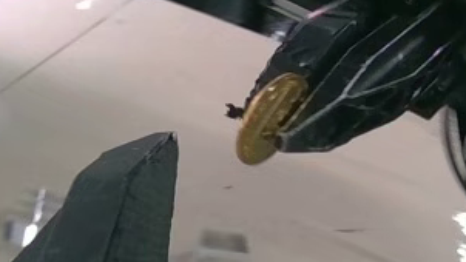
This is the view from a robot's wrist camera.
The span of the coin along its longest direction is 2.5 cm.
